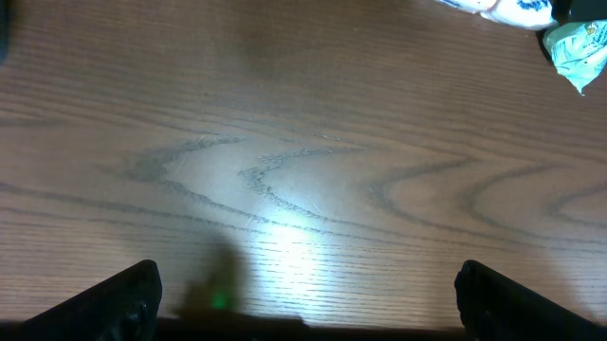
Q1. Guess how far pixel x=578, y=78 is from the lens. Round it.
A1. Roughly 26 centimetres.

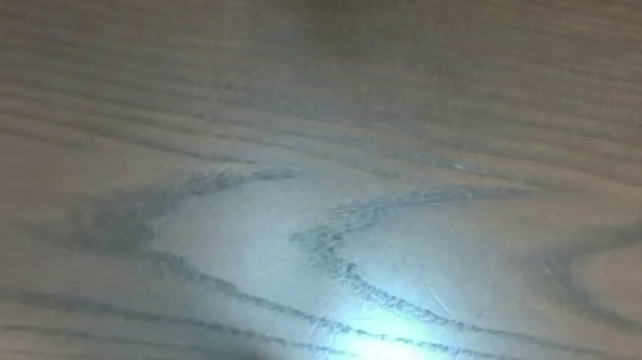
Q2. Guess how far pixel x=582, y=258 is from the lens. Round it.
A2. Roughly 27 centimetres.

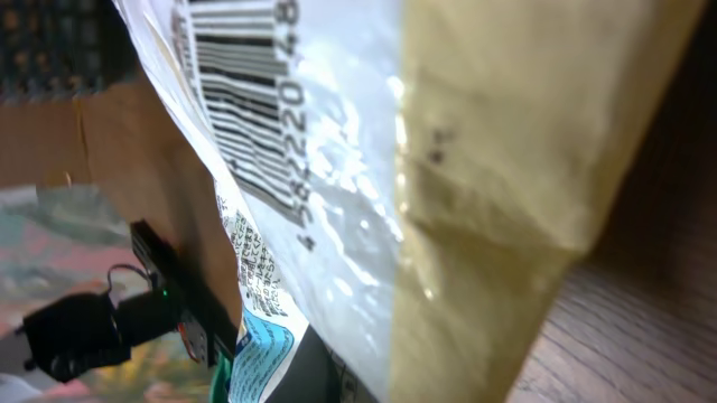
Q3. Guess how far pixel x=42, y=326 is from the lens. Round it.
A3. Roughly 40 centimetres.

